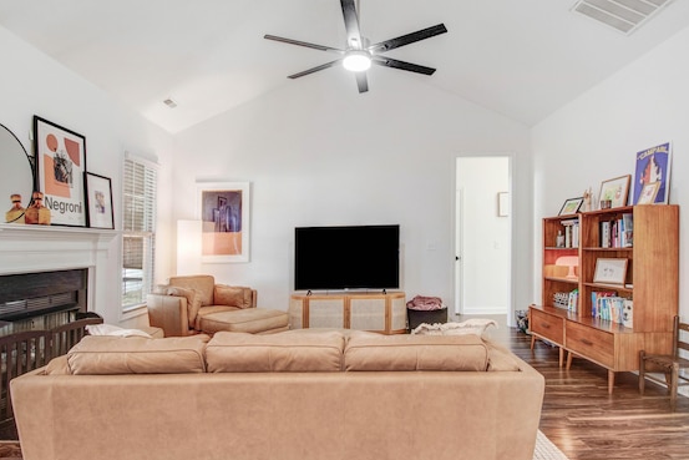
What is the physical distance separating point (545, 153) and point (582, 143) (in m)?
0.83

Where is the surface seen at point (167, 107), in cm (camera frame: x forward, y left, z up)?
(508, 219, 150)

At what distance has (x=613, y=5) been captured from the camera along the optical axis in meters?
3.31

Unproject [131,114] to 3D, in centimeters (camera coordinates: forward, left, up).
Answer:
(468, 244, 132)

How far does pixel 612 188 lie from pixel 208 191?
15.7ft

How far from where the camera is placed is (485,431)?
1.69 m

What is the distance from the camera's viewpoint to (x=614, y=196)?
4.02 meters

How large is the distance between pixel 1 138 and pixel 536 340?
5.59m

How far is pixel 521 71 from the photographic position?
469 cm

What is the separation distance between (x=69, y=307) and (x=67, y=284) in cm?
21

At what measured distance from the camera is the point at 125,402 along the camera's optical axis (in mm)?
1620

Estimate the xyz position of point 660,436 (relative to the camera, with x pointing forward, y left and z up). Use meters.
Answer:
(2.64, -1.94, -1.27)

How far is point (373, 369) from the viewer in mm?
1734

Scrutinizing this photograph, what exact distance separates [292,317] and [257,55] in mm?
3146

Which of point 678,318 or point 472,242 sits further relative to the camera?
point 472,242

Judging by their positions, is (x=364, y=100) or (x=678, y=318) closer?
(x=678, y=318)

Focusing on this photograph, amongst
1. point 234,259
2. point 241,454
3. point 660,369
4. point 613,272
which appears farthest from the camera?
point 234,259

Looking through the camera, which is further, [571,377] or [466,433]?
[571,377]

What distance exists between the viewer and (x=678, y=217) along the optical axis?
11.1 feet

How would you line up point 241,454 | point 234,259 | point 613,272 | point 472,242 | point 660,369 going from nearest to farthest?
point 241,454
point 660,369
point 613,272
point 234,259
point 472,242

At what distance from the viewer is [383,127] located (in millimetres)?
5896

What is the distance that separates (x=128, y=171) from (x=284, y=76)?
7.79ft

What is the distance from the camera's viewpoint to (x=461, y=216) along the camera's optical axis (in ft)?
22.6
